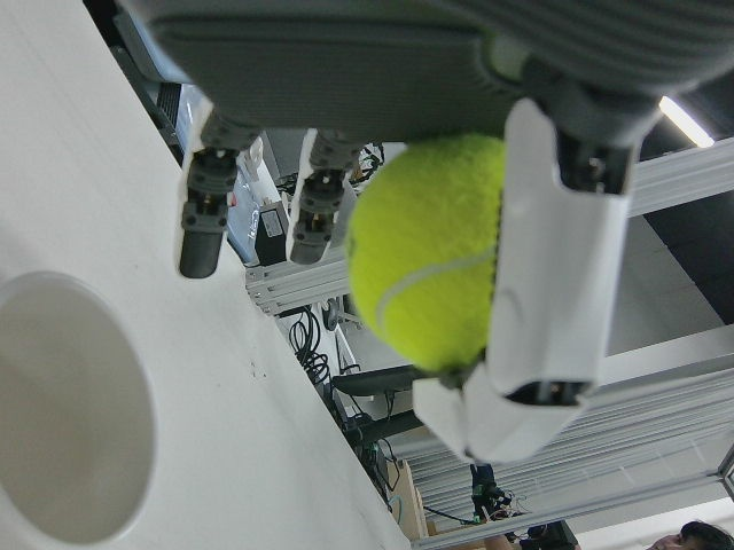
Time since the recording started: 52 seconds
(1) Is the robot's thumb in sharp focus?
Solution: No, the thumb looks somewhat blurry.
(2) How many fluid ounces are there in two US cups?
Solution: There are 16 US fluid ounces in two US cups.
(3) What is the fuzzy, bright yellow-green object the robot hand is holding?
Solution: It is a tennis ball.
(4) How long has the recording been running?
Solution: The recording has been running for 52 seconds.
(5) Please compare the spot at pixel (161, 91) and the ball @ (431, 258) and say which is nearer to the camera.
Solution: ball @ (431, 258)
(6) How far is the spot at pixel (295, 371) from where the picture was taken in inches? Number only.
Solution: 33.3
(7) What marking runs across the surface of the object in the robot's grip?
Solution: A pale curved line
